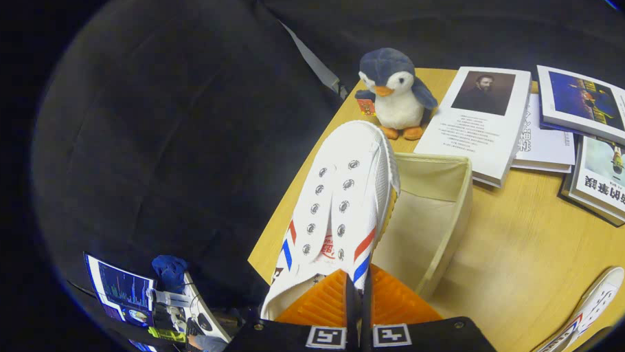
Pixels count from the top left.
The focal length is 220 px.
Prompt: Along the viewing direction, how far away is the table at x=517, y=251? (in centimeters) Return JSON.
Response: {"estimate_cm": 22.2}

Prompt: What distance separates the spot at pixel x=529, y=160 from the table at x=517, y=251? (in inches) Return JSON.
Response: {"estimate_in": 6.6}

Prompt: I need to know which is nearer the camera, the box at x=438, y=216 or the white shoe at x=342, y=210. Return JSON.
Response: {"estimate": "white shoe"}

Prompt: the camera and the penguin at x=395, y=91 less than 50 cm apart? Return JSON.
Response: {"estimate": true}

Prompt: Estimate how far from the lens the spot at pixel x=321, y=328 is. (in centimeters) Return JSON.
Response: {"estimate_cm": 6.8}

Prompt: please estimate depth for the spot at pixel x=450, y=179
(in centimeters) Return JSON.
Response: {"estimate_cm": 25.5}

